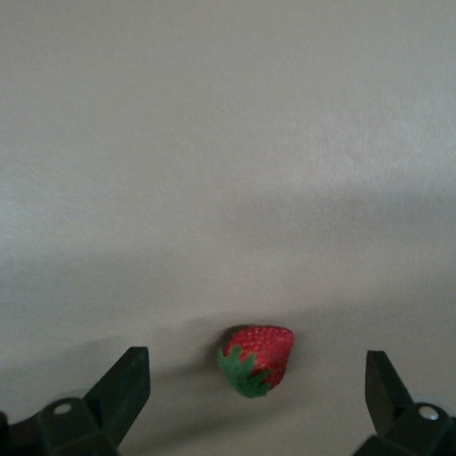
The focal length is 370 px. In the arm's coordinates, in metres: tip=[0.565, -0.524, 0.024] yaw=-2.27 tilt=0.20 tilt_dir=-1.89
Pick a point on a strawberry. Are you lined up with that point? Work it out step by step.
Strawberry: at (256, 359)
Spot straight below the gripper: (257, 368)
Offset right in the image: about 0.001 m
Offset up in the image: about 0.003 m
Image right, in the arm's axes = (cos(yaw), sin(yaw)) = (cos(-2.27), sin(-2.27)) = (-0.644, -0.765)
Image up, in the arm's axes = (-sin(yaw), cos(yaw)) = (0.765, -0.644)
Move = offset right * image right + offset up * image up = 0.001 * (-0.644, -0.765) + 0.003 * (0.765, -0.644) = (0.002, -0.003) m
New position = tip + move = (0.565, -0.524) + (0.002, -0.003) = (0.567, -0.527) m
Distance to move = sqrt(0.002^2 + (-0.003)^2) = 0.004 m
Lined up (within 0.02 m)? 0.004 < 0.02, so yes
